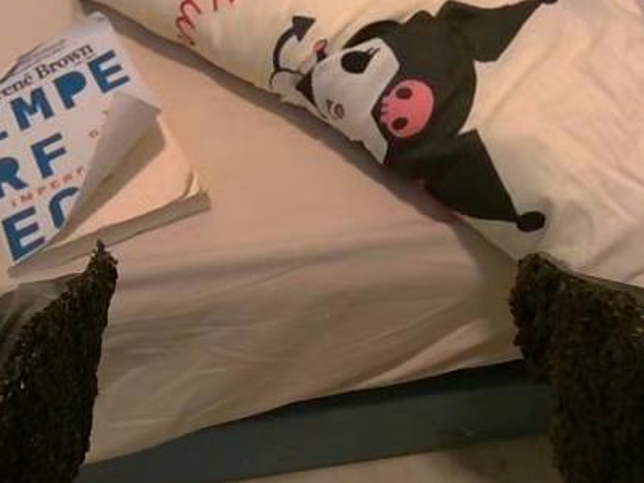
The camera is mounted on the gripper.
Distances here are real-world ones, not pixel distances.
What's the straight distance from pixel (5, 219) over to pixel (601, 48)? -> Around 42.6 centimetres.
Camera distance of pixel (87, 371)? -> Roughly 9.4 centimetres.
How far back from the lens is pixel (349, 446)? -> It's 77.5 centimetres away.
which one is more distant pixel (558, 424) or pixel (601, 48) -> That's pixel (601, 48).
Which has the larger depth value, pixel (344, 323) or pixel (5, 219)? -> Pixel (344, 323) sits farther back.
Looking at this photo, what's the depth of pixel (440, 316)? -> 54.0 centimetres, roughly.
how far is pixel (87, 371) from pixel (349, 446) in real life -> It comes to 71.8 centimetres.
How long would a straight line from pixel (440, 316) to pixel (344, 323) be? -> It's about 7.9 centimetres.
